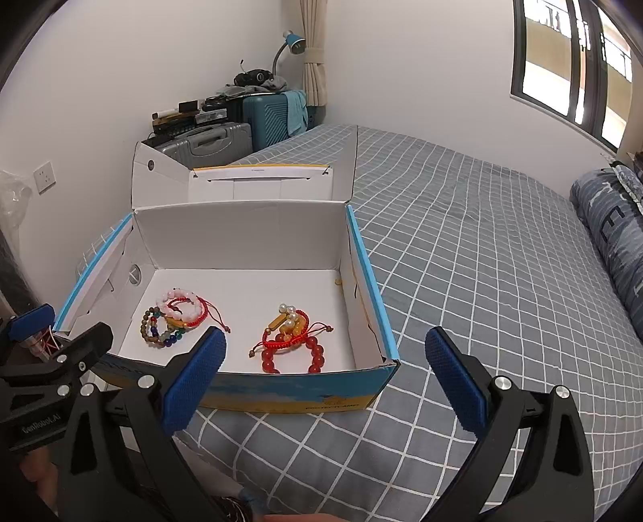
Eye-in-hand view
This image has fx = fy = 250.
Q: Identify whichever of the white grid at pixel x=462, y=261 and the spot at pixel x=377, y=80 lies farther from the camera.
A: The spot at pixel x=377, y=80 is further away.
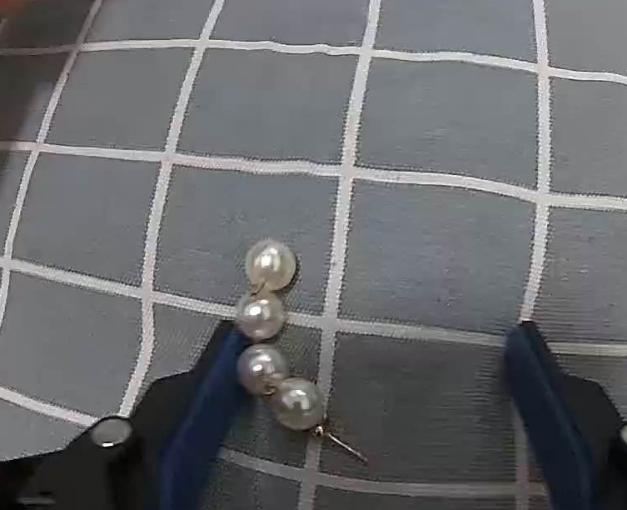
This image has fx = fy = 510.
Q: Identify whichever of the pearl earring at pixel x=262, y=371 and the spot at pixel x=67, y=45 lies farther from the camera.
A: The spot at pixel x=67, y=45 is further away.
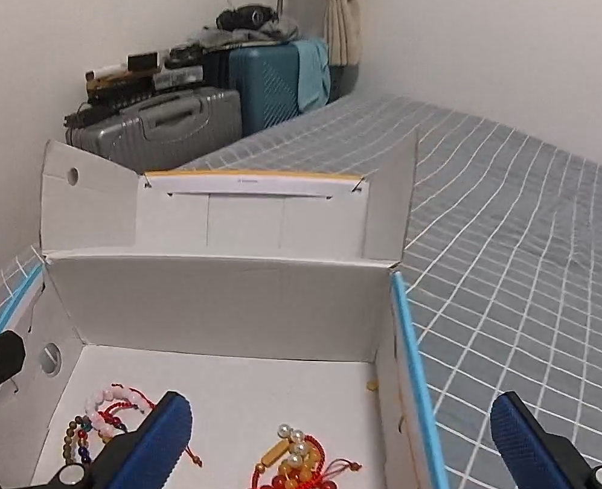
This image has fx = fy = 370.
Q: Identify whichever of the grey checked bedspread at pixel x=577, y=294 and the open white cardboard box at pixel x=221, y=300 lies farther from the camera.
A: The grey checked bedspread is further away.
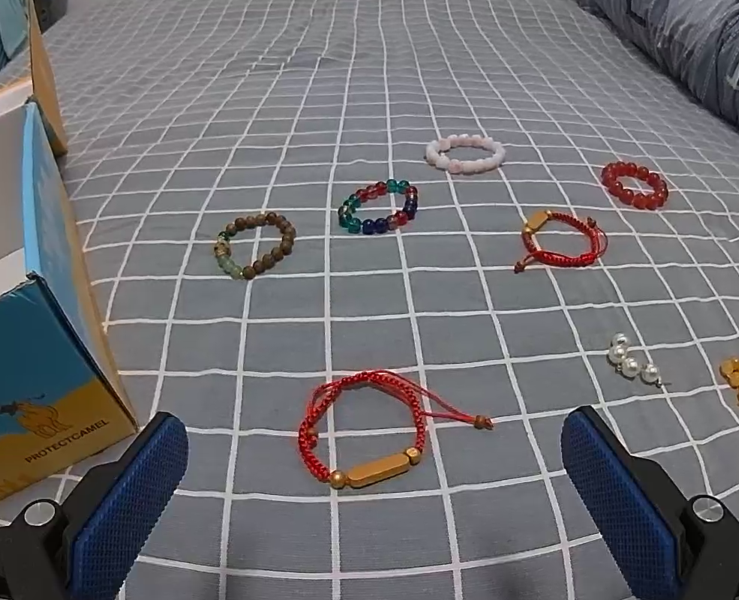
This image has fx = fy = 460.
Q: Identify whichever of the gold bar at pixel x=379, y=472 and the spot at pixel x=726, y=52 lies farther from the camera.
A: The spot at pixel x=726, y=52 is further away.
